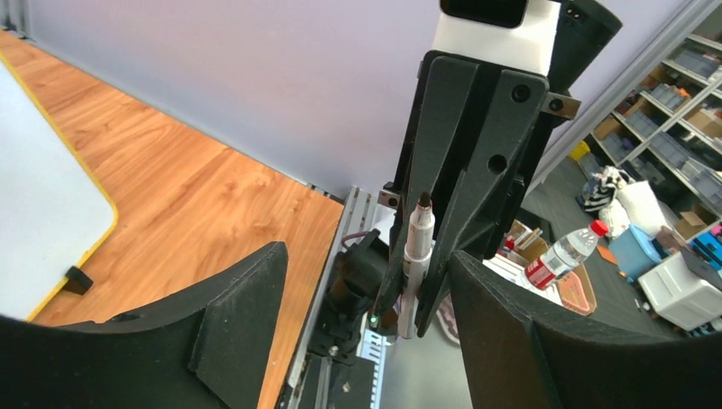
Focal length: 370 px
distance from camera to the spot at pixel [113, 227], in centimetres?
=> The distance between the lens and the spot at pixel [113, 227] is 46.3 cm.
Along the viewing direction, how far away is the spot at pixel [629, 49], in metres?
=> The camera is separated from the spot at pixel [629, 49] by 0.572 m.
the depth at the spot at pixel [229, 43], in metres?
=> Seen from the camera, the spot at pixel [229, 43] lies at a depth of 0.679 m.
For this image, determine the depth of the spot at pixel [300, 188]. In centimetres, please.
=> The depth of the spot at pixel [300, 188] is 73.3 cm.
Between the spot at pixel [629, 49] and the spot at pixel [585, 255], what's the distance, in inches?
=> From the spot at pixel [629, 49] to the spot at pixel [585, 255] it is 15.6 in.
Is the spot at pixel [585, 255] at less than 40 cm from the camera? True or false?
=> false
